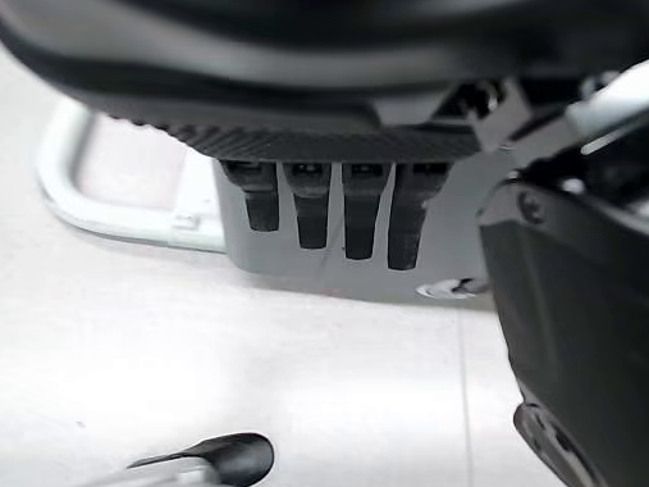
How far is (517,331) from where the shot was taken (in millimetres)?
79

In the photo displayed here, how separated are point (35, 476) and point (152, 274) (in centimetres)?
28.2

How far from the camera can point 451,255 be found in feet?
1.024

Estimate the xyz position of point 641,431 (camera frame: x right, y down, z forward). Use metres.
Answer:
(0.055, 0.032, 0.063)

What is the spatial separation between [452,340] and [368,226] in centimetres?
53.1

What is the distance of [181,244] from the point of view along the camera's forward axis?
590 millimetres

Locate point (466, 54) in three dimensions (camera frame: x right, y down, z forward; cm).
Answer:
(1.7, -2.3, 4.9)

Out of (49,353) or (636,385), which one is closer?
(636,385)

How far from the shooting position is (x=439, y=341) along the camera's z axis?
0.608 meters

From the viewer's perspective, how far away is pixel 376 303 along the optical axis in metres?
0.614

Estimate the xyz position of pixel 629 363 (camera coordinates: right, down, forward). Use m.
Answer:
(0.049, 0.019, 0.060)

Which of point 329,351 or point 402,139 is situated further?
point 329,351

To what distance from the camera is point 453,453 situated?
543 millimetres

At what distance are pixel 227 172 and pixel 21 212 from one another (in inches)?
23.93

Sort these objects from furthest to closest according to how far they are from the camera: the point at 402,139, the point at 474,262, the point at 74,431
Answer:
1. the point at 74,431
2. the point at 474,262
3. the point at 402,139

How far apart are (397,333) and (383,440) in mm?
158

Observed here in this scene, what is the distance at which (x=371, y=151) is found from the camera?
80 mm

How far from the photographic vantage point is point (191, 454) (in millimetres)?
484

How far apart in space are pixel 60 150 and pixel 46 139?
0.027m

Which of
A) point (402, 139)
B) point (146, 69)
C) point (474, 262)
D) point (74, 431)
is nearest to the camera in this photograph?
point (146, 69)

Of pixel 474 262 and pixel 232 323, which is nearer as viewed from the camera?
pixel 474 262

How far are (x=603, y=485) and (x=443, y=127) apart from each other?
78 millimetres

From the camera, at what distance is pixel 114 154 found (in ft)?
2.081
